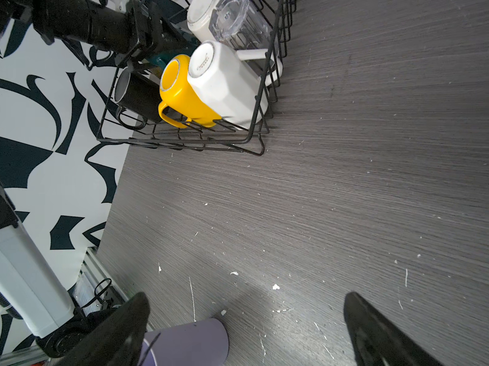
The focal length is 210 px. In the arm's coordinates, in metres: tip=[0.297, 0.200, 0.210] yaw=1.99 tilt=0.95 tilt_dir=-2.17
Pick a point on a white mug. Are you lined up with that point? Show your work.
White mug: pixel (224, 81)
Where the gripper would land if lowered vertically: (346, 273)
Error right in the image ~ -0.088 m
Error up in the image ~ 0.209 m
Image right, in the arm's axes = (cos(yaw), sin(yaw)) = (cos(1.99), sin(1.99)) = (-0.407, 0.913)
Image up, in the arm's axes = (-sin(yaw), cos(yaw)) = (-0.913, -0.407)
Move = error right * image right + error up * image up = -0.088 * (-0.407, 0.913) + 0.209 * (-0.913, -0.407) = (-0.155, -0.165) m
New position = tip + move = (0.297, 0.200) + (-0.155, -0.165) = (0.142, 0.035) m
Length of the move = sqrt((-0.155)**2 + (-0.165)**2) = 0.226 m
Lined up (within 0.02 m)? 0.226 >= 0.02, so no
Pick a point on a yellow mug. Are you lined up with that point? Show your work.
Yellow mug: pixel (179, 97)
Where the gripper would land if lowered vertically: (346, 273)
Error right in the image ~ -0.180 m
Error up in the image ~ 0.231 m
Image right, in the arm's axes = (cos(yaw), sin(yaw)) = (cos(1.99), sin(1.99)) = (-0.407, 0.913)
Image up, in the arm's axes = (-sin(yaw), cos(yaw)) = (-0.913, -0.407)
Move = error right * image right + error up * image up = -0.180 * (-0.407, 0.913) + 0.231 * (-0.913, -0.407) = (-0.138, -0.258) m
New position = tip + move = (0.297, 0.200) + (-0.138, -0.258) = (0.159, -0.058) m
Length of the move = sqrt((-0.138)**2 + (-0.258)**2) = 0.293 m
Lined up (within 0.02 m)? 0.293 >= 0.02, so no
